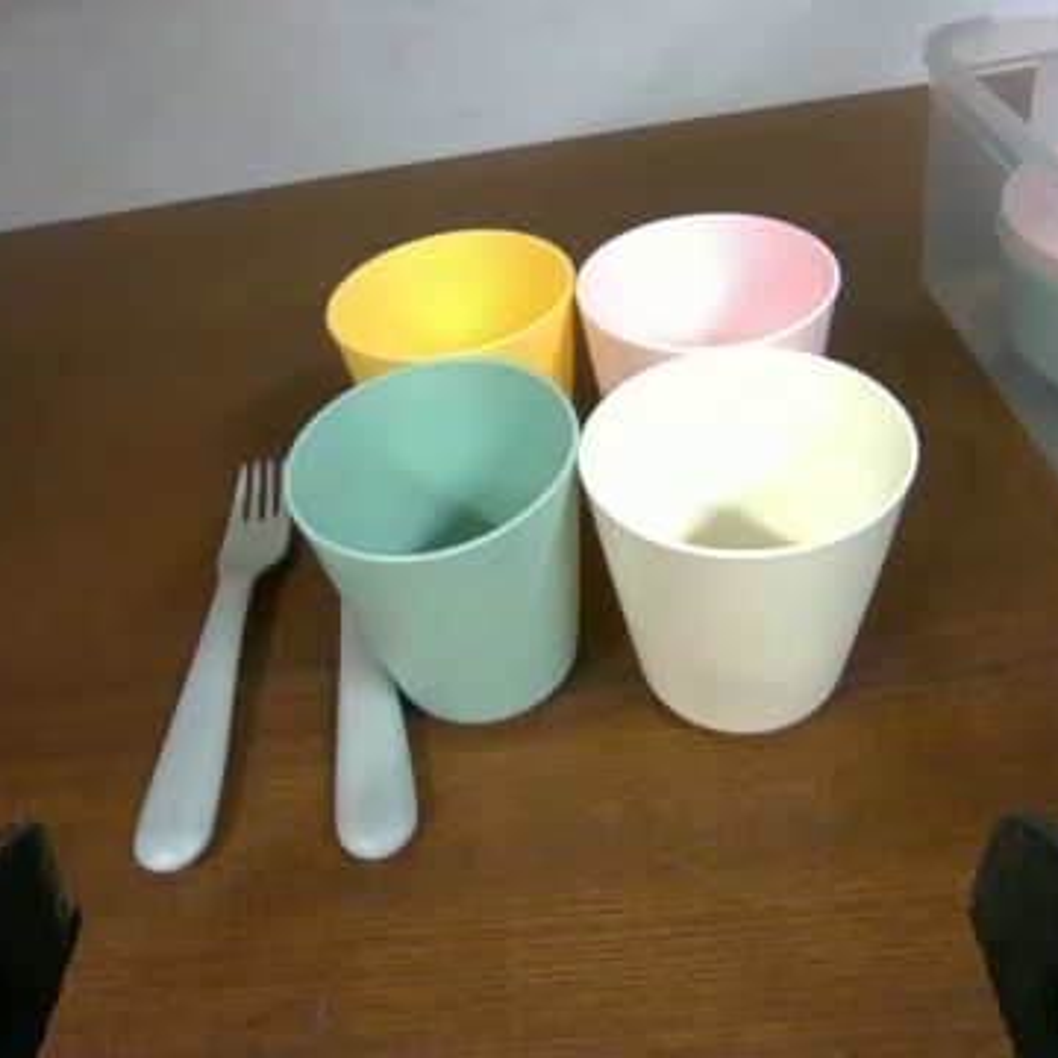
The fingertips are 5.6 inches off the table.
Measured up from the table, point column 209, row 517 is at 0.0 inches.
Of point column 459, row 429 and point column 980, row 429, point column 980, row 429 is lower.
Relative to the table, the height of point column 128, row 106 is 2.4 inches.
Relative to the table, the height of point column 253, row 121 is 1.6 inches.
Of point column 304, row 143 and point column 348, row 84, point column 348, row 84 is higher.
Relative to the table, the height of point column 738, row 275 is 2.6 inches.
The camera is 9.1 inches above the table.
